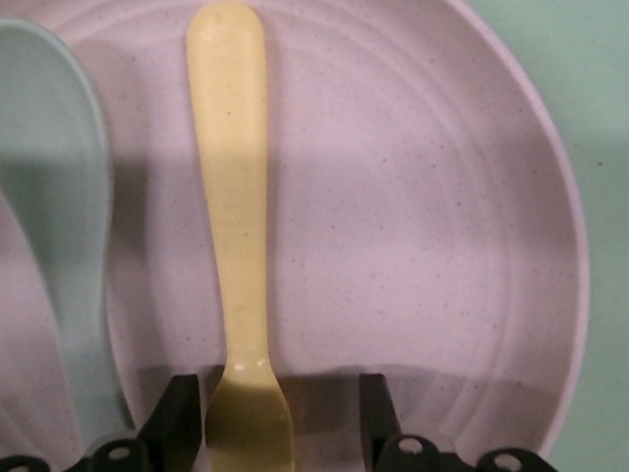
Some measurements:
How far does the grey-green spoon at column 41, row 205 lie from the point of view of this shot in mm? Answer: 144 millimetres
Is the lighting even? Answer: No, there are shadows across the scene, and the lower part is darker.
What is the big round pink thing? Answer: A plate
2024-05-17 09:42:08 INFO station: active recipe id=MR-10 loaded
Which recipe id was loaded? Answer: The recipe id loaded was MR-10.
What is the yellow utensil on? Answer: The yellow utensil is on a pink plate.
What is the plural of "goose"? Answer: Geese
